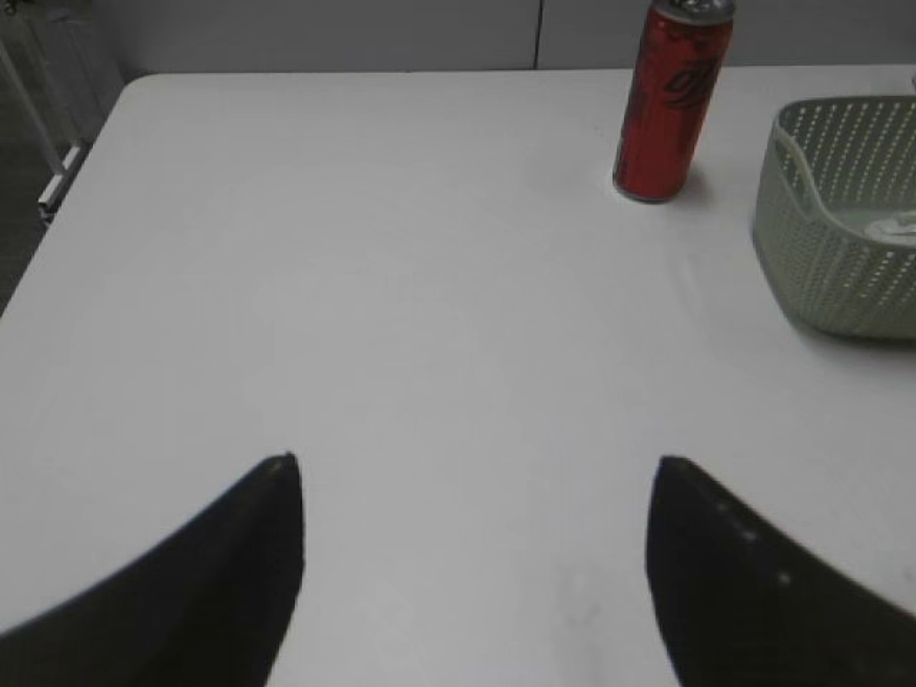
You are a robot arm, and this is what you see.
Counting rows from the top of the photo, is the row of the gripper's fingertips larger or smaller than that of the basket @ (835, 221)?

Larger

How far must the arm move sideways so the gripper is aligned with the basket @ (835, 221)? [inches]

8.3 to the right

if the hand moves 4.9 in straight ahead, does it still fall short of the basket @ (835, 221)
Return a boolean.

True

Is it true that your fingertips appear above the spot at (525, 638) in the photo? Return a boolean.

True

